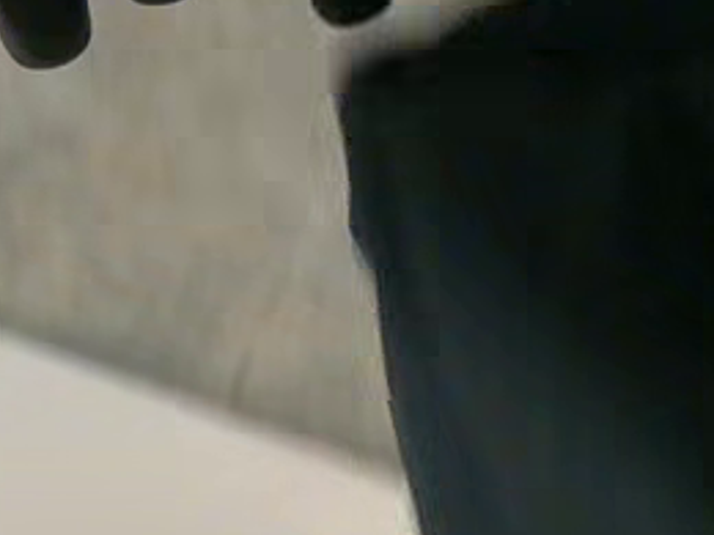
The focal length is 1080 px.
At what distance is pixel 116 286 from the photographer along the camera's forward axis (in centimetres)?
61.0

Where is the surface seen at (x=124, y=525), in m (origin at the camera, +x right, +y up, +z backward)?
(-0.118, -0.132, -0.540)

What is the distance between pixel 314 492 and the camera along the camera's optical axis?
0.615 m

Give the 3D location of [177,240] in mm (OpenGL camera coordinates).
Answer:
(-100, 14, -605)

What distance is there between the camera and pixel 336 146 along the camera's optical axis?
60.1 centimetres

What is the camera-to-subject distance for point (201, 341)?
0.623 meters

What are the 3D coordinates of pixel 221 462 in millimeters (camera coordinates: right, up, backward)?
(-77, -111, -604)

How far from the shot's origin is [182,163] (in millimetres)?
594

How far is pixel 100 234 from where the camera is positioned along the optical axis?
60.0cm

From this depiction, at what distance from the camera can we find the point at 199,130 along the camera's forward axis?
59.0 centimetres

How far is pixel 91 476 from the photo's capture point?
55.7cm

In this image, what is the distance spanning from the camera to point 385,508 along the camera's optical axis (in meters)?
0.623
